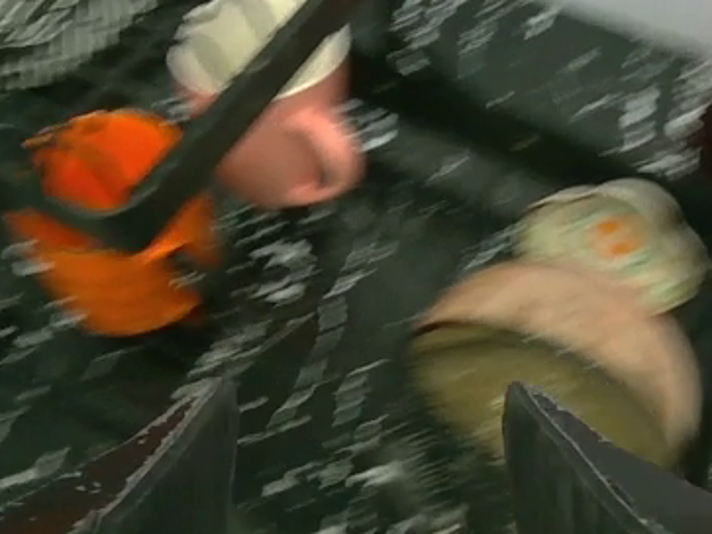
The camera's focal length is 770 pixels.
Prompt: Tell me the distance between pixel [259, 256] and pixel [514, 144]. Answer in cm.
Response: roughly 17 centimeters

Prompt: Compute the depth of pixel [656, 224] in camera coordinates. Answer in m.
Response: roughly 0.43 meters

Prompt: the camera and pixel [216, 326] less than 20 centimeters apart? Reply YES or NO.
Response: NO

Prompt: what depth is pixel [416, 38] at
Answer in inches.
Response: roughly 23 inches

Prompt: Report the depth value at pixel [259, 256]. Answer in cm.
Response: roughly 48 centimeters

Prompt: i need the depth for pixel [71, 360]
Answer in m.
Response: roughly 0.44 meters

